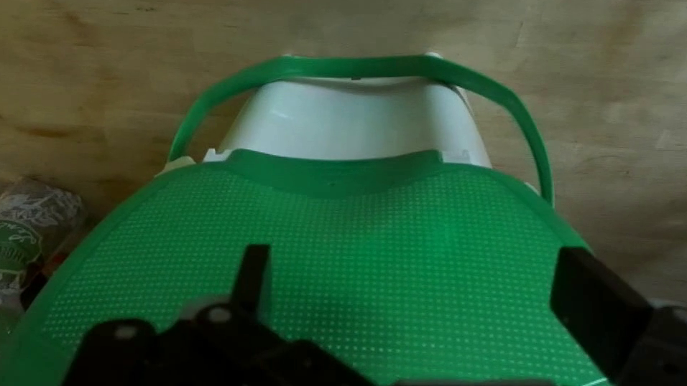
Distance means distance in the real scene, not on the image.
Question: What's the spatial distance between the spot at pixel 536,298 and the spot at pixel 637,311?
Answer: 9.3 cm

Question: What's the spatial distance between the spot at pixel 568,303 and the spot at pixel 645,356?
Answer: 5.9 cm

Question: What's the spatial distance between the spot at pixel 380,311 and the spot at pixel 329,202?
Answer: 7.2 cm

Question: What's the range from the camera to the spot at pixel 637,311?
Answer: 12.8 cm

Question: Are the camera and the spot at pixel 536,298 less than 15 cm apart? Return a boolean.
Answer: False

